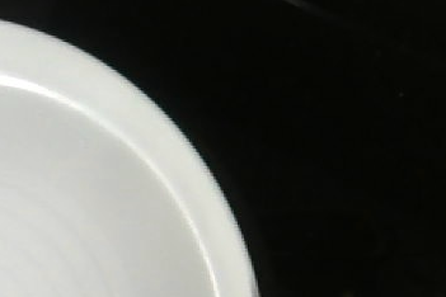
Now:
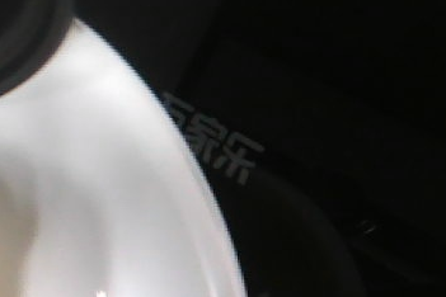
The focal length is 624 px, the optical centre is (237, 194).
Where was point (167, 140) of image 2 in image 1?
moved
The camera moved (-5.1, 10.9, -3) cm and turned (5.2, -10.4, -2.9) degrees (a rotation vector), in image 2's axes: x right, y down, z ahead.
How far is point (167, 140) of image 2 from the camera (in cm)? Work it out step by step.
Match in image 1: it moved, so can't triangulate
Depth by eye ≈ 14.2 cm
